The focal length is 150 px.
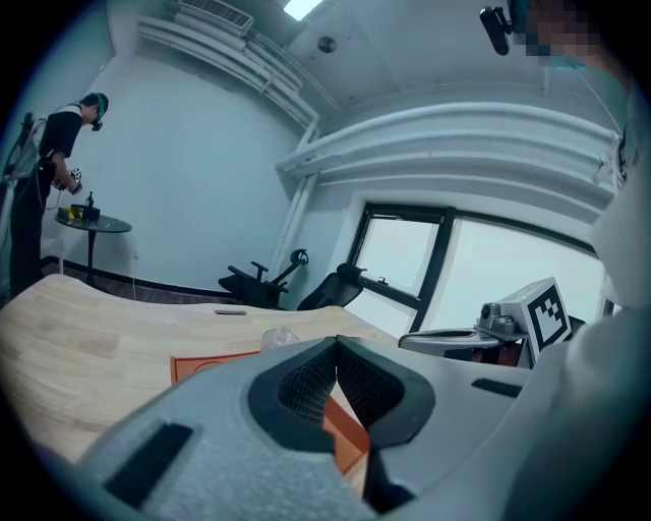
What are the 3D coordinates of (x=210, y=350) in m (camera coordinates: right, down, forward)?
(-0.291, 0.219, 0.288)

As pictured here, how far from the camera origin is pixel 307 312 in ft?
2.441

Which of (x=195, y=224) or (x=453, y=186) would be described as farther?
(x=195, y=224)

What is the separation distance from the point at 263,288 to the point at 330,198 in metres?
1.279

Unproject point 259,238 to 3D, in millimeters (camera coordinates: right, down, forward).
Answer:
(-962, -307, 2011)

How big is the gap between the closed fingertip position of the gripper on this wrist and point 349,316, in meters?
0.829

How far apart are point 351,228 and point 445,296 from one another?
113.6cm

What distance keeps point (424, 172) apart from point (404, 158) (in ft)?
0.693

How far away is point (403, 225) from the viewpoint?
1.465 meters

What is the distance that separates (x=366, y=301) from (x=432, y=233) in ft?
3.040

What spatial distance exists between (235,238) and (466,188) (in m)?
2.420

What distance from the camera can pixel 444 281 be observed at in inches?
44.14

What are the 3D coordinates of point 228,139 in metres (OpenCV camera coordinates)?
(-1.219, -1.461, 1.373)

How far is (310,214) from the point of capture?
200.4 cm

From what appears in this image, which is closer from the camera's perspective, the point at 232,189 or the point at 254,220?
the point at 232,189

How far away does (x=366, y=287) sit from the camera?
156.7 centimetres

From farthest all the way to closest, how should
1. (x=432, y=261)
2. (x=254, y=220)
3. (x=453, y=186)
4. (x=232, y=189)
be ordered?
(x=254, y=220) → (x=232, y=189) → (x=432, y=261) → (x=453, y=186)

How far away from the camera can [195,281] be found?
5.087 feet

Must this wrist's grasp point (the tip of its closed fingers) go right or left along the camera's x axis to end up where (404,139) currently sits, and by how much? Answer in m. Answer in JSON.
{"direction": "right", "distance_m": 0.543}

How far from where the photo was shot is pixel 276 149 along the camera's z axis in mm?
1811

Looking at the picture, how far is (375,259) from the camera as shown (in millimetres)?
1605

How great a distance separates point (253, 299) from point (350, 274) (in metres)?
0.914

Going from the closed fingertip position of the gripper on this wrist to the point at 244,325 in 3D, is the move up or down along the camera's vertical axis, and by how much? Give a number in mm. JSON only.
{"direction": "down", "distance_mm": 161}

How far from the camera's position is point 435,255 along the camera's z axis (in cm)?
113.9

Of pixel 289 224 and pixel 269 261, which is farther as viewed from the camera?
pixel 269 261

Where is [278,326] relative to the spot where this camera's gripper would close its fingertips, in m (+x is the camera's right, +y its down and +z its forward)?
(-0.196, 0.187, 0.415)

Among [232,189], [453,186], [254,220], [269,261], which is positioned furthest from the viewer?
[269,261]
